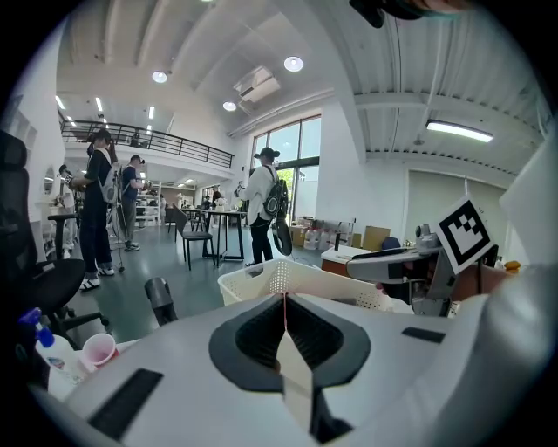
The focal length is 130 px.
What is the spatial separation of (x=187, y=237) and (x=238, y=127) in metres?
5.929

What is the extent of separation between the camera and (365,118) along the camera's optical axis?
1.677 metres

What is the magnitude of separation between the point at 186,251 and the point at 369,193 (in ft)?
13.750

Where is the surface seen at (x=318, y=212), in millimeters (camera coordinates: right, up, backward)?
(1076, 409, -3683)

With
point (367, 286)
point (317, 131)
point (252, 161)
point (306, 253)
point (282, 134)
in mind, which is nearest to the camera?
point (367, 286)

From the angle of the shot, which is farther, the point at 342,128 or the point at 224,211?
the point at 342,128

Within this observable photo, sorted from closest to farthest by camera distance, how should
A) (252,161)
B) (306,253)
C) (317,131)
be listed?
(306,253), (317,131), (252,161)

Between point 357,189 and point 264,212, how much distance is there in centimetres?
274.7

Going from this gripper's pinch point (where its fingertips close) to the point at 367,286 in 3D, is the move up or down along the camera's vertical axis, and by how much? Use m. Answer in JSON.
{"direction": "down", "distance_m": 0.105}

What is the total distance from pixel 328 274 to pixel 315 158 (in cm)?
426.2

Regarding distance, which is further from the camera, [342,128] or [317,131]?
[317,131]

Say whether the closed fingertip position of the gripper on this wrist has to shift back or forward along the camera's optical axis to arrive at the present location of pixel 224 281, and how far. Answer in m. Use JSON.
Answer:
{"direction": "forward", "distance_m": 0.189}

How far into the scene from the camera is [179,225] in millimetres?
1315

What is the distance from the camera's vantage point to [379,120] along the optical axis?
1.622 m

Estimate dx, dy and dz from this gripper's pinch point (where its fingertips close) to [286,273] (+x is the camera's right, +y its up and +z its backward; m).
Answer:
(0.010, -0.111, -0.338)

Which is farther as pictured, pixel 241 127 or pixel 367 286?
pixel 241 127

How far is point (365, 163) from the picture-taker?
286.8 cm

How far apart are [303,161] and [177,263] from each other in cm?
428.8

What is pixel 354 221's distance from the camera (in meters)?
2.929

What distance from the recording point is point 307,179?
415.8 centimetres

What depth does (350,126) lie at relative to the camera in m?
1.709

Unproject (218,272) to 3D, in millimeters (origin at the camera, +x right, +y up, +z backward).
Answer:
(-776, -569, -1492)

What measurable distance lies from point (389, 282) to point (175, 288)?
1.564 m

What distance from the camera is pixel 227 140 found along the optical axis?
5.465 metres

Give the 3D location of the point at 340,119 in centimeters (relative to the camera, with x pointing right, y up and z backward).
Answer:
(174.0, 316.6, -303.7)

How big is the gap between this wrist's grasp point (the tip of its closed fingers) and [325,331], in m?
0.052

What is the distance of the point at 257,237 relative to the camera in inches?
65.49
